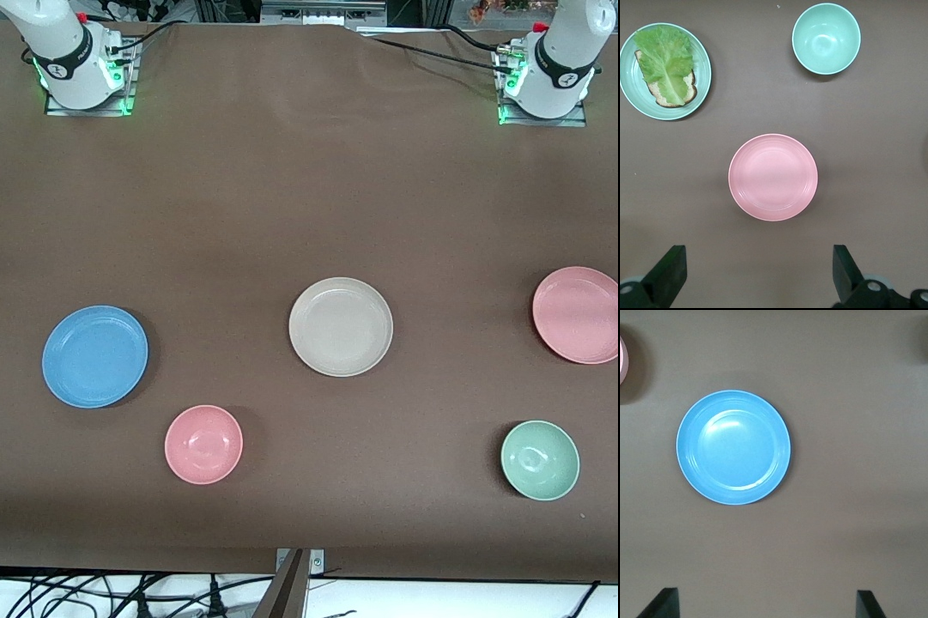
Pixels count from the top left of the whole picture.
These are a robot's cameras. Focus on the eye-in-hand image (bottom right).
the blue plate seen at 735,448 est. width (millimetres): 202
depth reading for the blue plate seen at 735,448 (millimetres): 542
